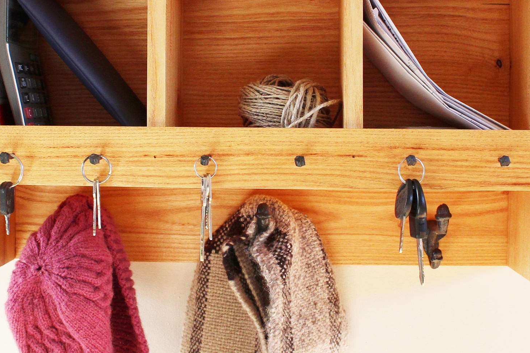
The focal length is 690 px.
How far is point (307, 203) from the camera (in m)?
0.69
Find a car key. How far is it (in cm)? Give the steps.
Position in the image: (419, 223)
Opposite edges: (415, 180), (423, 283)
Size in pixels = sqrt((423 - 415)^2 + (283 - 180)^2) = 103 px
Actual size: about 8.1 cm
Depth = focal length * actual size / size in pixels = 690 * 8.1 / 103 = 54.3 cm
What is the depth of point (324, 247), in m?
0.69
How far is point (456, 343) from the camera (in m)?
0.71
